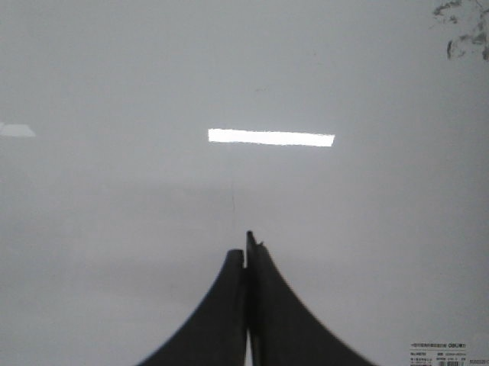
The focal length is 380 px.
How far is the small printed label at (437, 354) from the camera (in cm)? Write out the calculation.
True size ≈ 4.5 cm
Endpoints: (409, 354), (467, 354)
Size in pixels = 467 - 409 = 58 px
Distance from the camera = focal length · true size / size in pixels = 380 · 4.5 / 58 = 29.5 cm
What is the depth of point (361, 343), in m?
0.32
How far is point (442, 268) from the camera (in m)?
0.31
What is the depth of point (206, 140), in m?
0.31
